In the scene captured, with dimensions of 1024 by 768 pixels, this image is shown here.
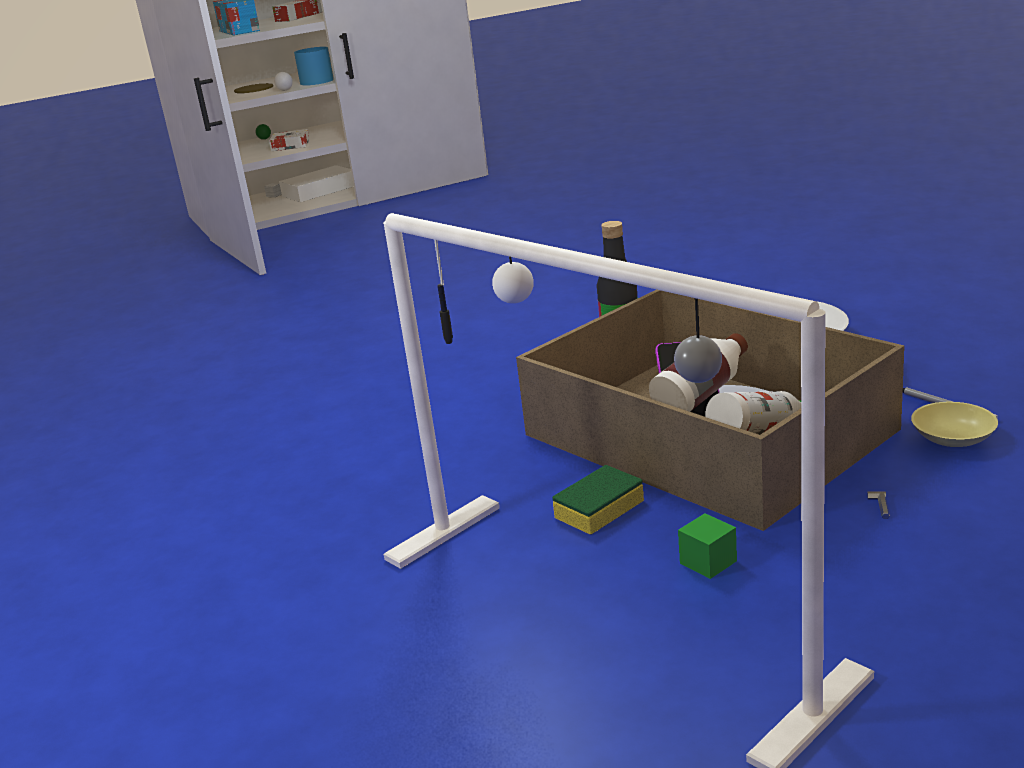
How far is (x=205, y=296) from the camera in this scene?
225.0 centimetres

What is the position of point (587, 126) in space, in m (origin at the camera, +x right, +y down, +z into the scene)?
(0.222, -0.757, 3.250)

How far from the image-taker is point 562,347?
5.066 ft

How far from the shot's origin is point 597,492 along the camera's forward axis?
1.326 m

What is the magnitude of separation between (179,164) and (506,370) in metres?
1.379

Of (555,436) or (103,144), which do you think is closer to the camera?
(555,436)

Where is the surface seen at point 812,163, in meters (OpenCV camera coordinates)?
(0.713, -0.523, 2.621)

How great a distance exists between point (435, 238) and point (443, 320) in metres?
0.092

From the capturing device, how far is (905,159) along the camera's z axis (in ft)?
8.404

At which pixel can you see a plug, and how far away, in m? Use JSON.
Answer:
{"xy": [445, 316], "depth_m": 1.159}

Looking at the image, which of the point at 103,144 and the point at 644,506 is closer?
the point at 644,506

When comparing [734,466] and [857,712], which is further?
[734,466]

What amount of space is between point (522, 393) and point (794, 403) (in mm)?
364

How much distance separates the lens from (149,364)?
1950 mm

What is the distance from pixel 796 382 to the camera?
5.030 feet

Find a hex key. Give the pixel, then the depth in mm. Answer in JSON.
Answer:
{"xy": [881, 501], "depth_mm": 1280}

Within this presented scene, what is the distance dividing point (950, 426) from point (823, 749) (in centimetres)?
61.2

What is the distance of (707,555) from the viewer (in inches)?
46.74

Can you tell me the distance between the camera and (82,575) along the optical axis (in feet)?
4.429
